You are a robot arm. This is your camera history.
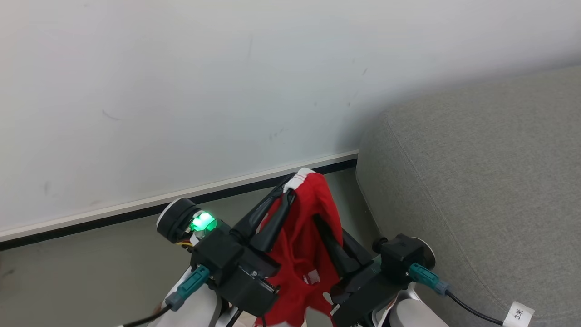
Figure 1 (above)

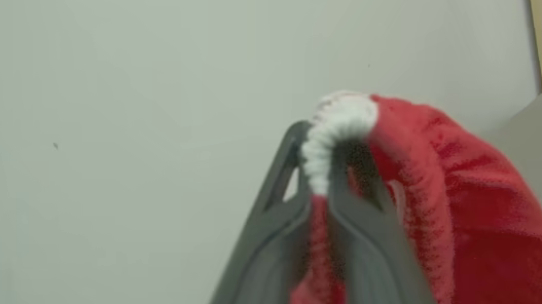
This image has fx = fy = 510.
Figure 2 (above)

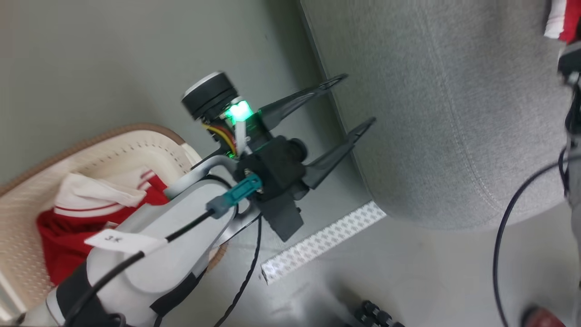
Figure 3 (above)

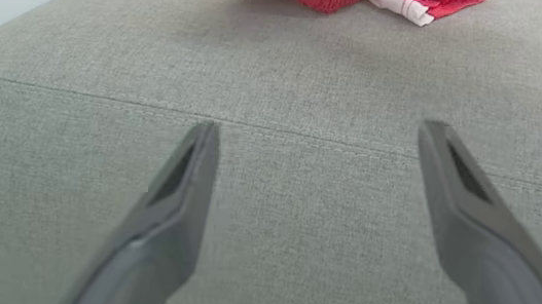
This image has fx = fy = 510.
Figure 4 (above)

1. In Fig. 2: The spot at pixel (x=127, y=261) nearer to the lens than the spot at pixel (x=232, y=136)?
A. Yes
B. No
A.
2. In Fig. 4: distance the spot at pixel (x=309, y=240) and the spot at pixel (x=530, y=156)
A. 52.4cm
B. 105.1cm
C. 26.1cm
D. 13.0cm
D.
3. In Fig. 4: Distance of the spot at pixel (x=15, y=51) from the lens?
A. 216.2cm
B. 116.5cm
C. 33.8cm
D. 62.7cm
C.
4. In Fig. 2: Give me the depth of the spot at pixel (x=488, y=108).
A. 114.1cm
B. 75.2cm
A.
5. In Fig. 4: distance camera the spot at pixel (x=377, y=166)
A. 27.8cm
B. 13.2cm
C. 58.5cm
A.
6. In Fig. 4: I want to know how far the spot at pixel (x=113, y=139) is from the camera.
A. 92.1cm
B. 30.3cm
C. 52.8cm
B.
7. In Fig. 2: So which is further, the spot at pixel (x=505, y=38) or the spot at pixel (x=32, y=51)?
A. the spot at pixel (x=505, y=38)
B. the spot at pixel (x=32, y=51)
A.
